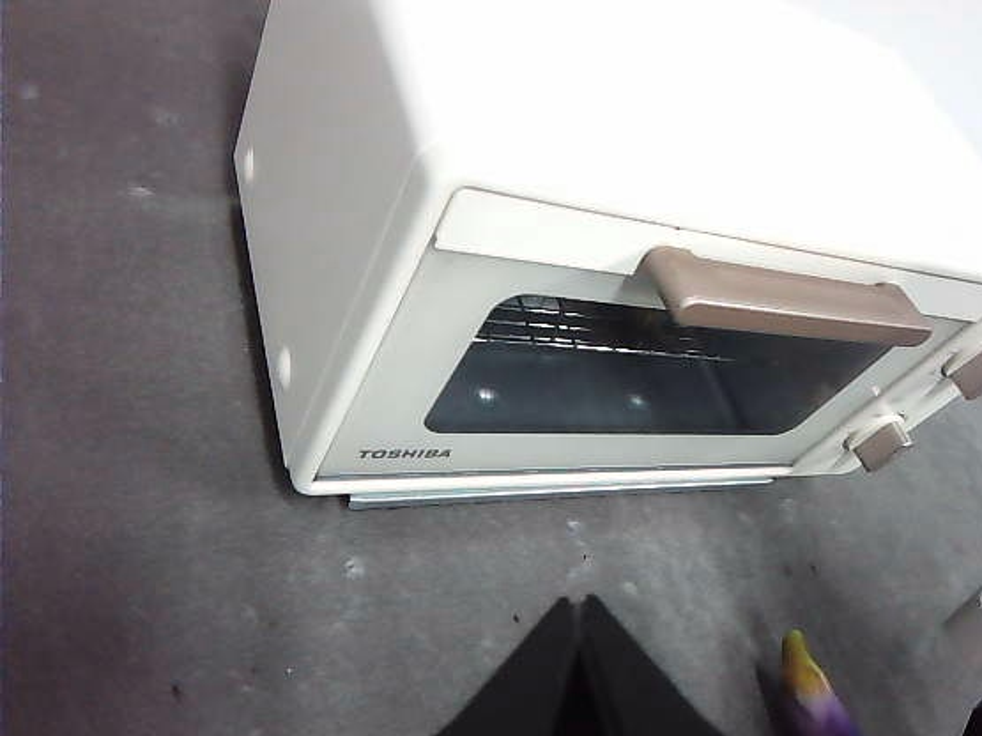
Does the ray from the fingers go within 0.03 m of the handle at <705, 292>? no
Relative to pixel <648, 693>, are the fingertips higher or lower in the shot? In the shot, the fingertips appear higher than pixel <648, 693>.
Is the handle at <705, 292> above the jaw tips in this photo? Yes.
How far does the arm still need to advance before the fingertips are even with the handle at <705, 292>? About 15.7 cm along the axis.
